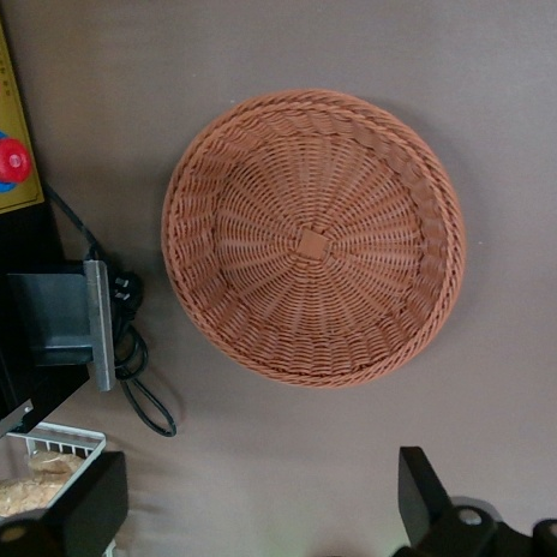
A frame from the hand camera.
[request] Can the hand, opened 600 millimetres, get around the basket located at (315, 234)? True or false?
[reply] true
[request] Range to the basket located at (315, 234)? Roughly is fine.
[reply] 480 millimetres
